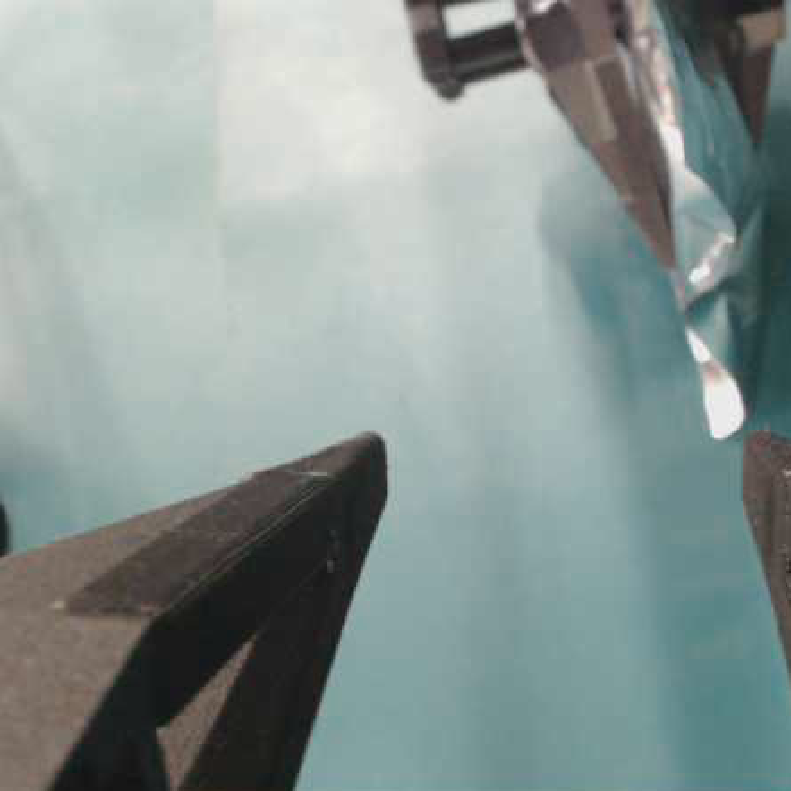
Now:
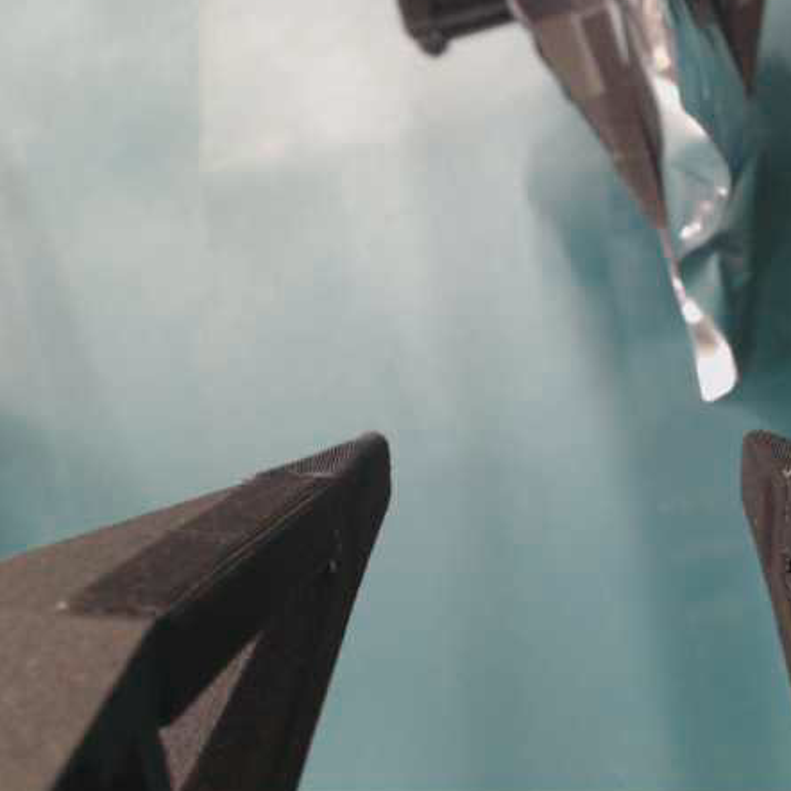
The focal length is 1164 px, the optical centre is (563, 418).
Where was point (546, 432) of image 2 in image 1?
[556, 465]
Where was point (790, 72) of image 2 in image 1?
out of view
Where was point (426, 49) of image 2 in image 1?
[441, 93]
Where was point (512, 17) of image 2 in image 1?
[526, 63]
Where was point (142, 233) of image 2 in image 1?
[158, 264]
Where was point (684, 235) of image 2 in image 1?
[693, 278]
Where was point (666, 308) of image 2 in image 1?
[676, 350]
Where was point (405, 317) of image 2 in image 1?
[417, 350]
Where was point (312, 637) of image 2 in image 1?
on the gripper
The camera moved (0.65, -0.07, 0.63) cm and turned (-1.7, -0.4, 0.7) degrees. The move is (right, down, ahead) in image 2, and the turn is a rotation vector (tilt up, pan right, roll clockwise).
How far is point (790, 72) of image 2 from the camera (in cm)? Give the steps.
In image 1: out of view, so can't triangulate
Depth by eye ~ 42.4 cm
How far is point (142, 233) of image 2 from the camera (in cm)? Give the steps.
In image 1: (158, 264)
Lens distortion: small
With the camera's turn undone = (158, 264) rotated by (1.7, 0.4, -0.7) degrees = (163, 234)
Shift in x = 163 - 142 = 21 px
Pixels from centre = 163 - 563 = -400 px
Depth = (focal length * move right - pixels from centre * move ahead) / shift = (1164 * 0.65 - (-400) * 0.63) / 21 = (756.6 - (-252)) / 21 = 1008.6 / 21 = 48.0 cm
